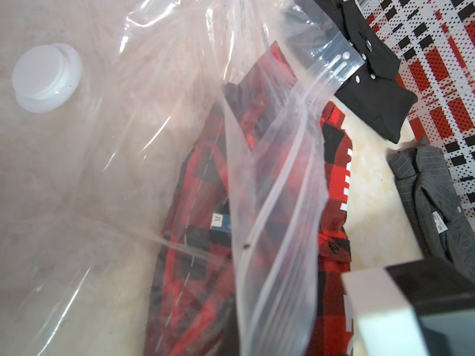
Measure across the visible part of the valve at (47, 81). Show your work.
Actual span ≈ 5.9 cm
Opposite edges: (43, 44), (51, 110)
Span in the image = √((51 − 43)² + (110 − 44)²) = 66 px
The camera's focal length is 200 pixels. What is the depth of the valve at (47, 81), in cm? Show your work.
Depth = focal length × actual span / span in the image = 200 × 5.9 / 66 = 17.9 cm
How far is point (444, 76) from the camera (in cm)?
43.4
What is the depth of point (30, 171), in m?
0.153
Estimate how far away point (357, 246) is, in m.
0.278
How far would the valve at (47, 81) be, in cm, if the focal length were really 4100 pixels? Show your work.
Depth = focal length × actual span / span in the image = 4100 × 5.9 / 66 = 366.5 cm
